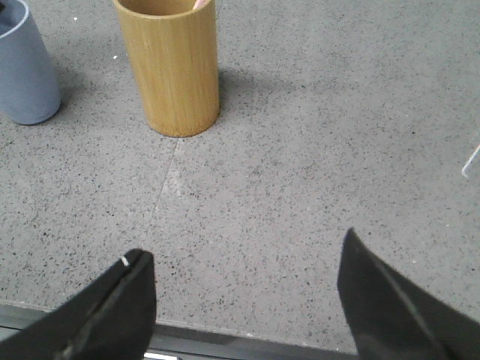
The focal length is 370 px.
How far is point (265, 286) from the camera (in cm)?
28.7
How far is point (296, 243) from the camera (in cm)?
30.8
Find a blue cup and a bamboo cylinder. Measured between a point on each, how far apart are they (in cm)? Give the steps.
Blue cup: at (28, 86), depth ≈ 34.9 cm
Bamboo cylinder: at (169, 37), depth ≈ 28.4 cm
Gap in the image plane ≈ 14.5 cm
Depth gap = 34.9 - 28.4 = 6.5 cm
Total distance = √(gap in the image plane² + depth gap²) = √(14.5² + 6.5²) = 15.9 cm
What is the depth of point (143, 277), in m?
0.104
